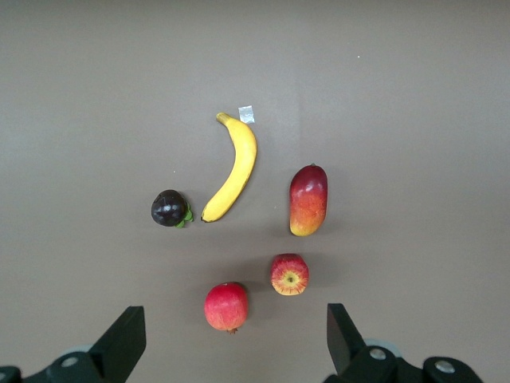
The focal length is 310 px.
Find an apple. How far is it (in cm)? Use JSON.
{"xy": [289, 274], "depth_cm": 50.7}
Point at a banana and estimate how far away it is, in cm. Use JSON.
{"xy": [245, 162], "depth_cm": 51.7}
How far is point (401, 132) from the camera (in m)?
0.533
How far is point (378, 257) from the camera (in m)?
0.559
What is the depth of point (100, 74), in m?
0.536
